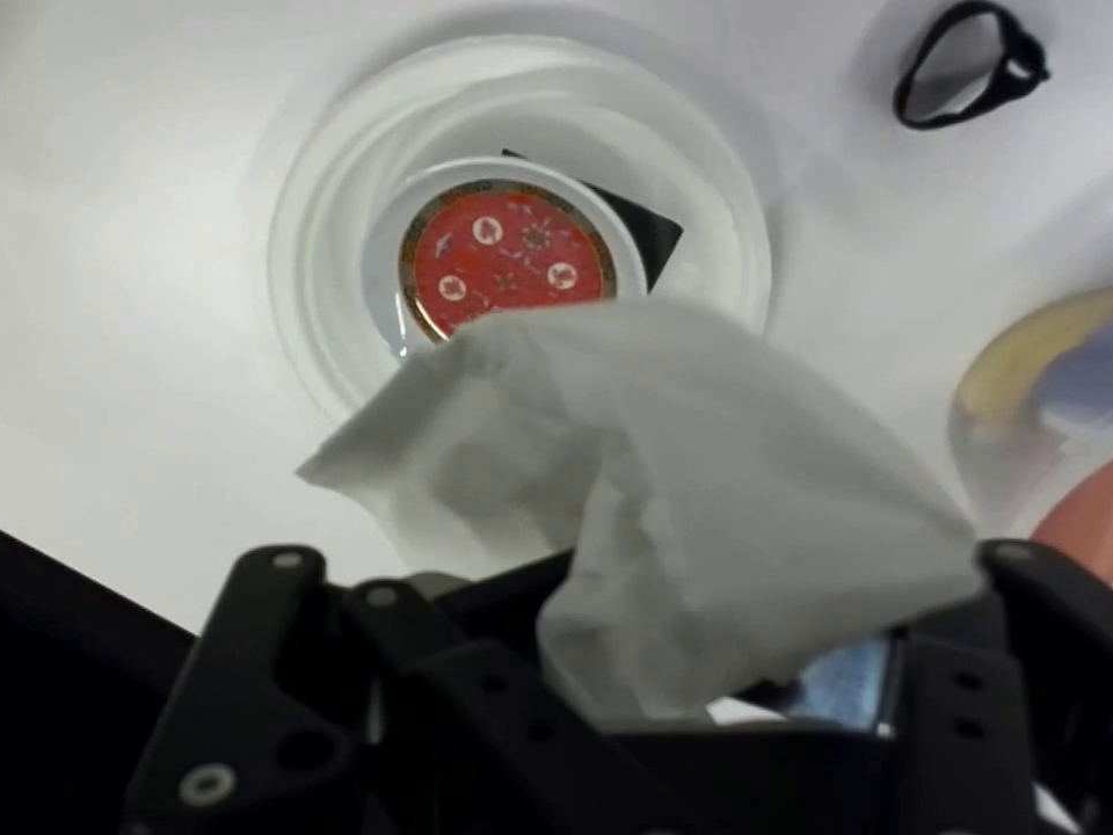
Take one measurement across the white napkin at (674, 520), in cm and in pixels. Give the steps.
True size ≈ 7.6 cm
Edge pixels: (454, 335), (828, 650)
Size in pixels = √((828 − 454)² + (650 − 335)²) = 489 px
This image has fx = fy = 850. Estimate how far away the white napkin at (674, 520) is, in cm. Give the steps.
Distance = focal length × true size ÷ size in pixels = 850 × 7.6 ÷ 489 = 13.2 cm
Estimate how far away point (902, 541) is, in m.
0.119
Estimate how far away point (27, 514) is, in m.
0.348
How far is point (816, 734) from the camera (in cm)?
9.1
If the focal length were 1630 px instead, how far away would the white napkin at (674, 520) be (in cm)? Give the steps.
Distance = focal length × true size ÷ size in pixels = 1630 × 7.6 ÷ 489 = 25.3 cm
